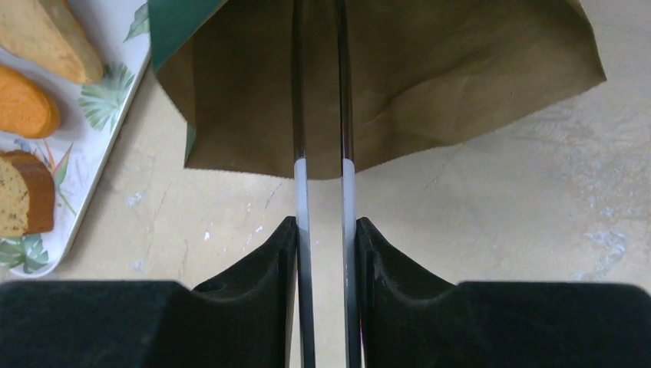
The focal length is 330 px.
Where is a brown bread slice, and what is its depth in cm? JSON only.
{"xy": [25, 176], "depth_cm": 32.0}
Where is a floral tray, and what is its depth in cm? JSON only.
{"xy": [94, 103], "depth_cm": 32.7}
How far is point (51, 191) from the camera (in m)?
0.34
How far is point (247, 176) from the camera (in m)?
0.31
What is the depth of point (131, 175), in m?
0.33
